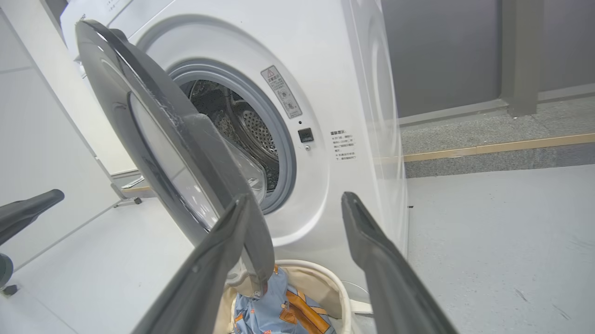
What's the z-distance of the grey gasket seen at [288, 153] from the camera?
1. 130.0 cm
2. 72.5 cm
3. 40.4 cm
3.

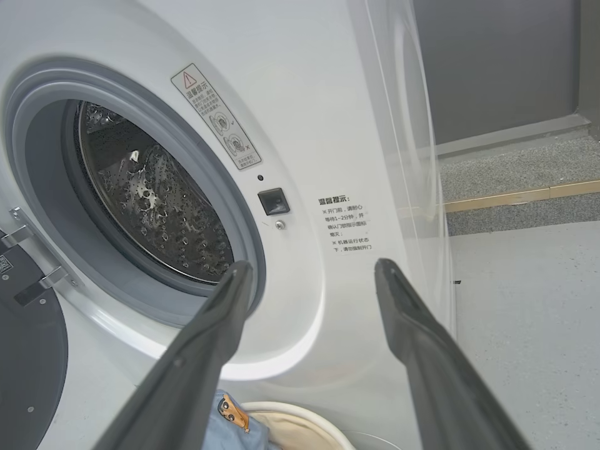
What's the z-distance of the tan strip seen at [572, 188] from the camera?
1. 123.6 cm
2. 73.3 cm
2.

